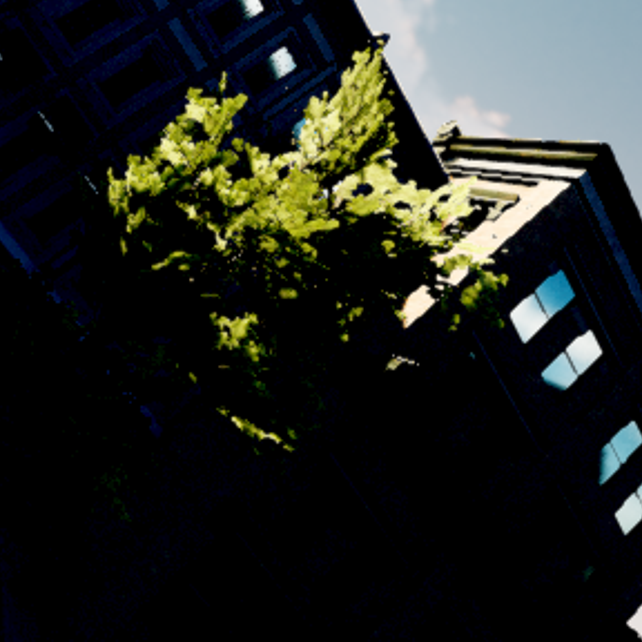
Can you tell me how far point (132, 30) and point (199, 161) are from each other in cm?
698

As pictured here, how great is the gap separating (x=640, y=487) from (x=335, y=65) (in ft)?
44.4

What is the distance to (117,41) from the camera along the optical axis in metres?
14.8

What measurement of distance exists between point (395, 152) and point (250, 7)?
539 cm

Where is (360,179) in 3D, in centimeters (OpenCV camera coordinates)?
(70, -256, 1229)

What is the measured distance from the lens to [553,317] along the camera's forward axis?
1715cm

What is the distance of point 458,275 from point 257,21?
7659mm

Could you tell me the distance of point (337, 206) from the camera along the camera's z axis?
38.4ft

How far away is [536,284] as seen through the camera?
54.3 ft

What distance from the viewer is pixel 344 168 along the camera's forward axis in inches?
427

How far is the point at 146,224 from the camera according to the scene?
31.6ft

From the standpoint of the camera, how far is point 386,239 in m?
10.6

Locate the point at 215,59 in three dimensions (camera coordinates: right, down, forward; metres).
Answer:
(-2.46, -6.21, 15.83)

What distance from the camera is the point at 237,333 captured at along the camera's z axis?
1079 centimetres

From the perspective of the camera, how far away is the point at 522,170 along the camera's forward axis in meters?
17.6

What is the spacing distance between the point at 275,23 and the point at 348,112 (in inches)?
259

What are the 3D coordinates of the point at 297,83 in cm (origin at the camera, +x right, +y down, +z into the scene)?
(-55, -603, 1708)
